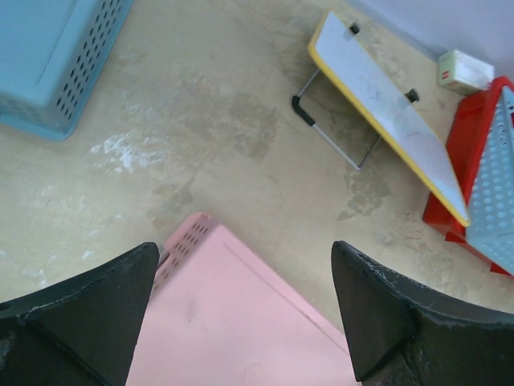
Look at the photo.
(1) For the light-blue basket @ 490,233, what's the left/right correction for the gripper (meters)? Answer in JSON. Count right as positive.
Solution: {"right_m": 0.333}
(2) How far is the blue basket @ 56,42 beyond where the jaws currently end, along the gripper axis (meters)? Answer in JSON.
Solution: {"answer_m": 0.191}
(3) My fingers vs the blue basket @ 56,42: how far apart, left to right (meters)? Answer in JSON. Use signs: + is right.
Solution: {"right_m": -0.163}
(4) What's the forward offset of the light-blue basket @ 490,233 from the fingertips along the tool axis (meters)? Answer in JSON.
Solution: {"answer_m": 0.170}
